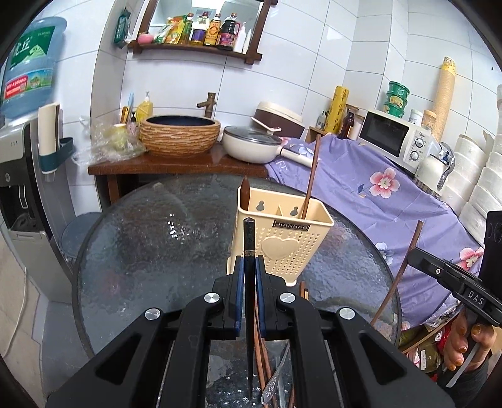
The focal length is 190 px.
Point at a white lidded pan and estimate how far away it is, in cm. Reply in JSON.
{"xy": [251, 144], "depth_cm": 77.1}
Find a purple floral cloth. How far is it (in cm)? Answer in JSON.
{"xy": [376, 194], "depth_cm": 76.5}
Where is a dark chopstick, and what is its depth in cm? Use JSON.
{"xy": [249, 238], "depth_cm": 12.4}
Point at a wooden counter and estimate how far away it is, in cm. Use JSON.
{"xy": [176, 164], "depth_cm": 69.4}
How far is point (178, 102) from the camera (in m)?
0.926
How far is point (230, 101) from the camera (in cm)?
102.5
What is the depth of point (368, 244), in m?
0.523
